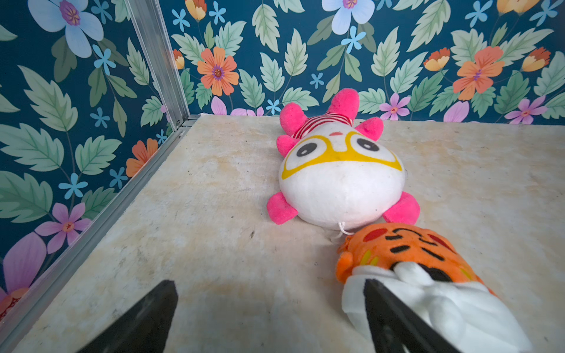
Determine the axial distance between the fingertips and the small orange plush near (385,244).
Looks like 49 mm.
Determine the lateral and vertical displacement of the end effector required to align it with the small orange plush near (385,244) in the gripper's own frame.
Go 85 mm right and 22 mm down.
